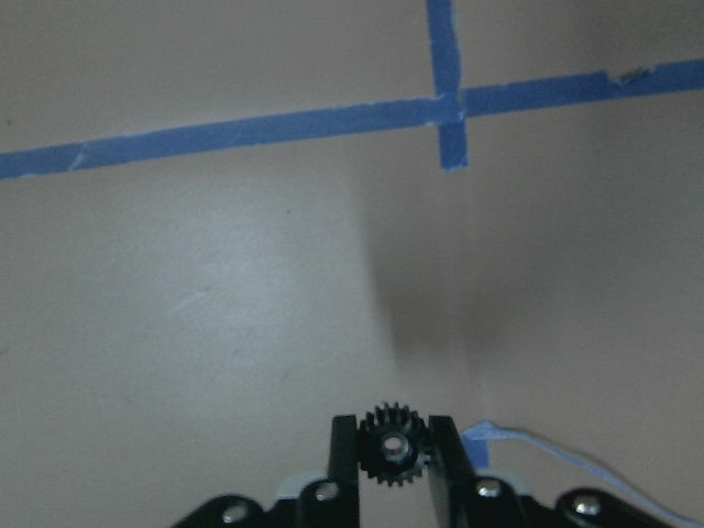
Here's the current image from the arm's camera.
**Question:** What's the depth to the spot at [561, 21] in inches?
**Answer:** 6.9 inches.

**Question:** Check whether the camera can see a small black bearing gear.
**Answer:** Yes.

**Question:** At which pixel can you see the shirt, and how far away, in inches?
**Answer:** This photo doesn't show any shirt.

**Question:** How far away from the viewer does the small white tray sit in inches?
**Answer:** I can't tell, because I don't see any small white tray.

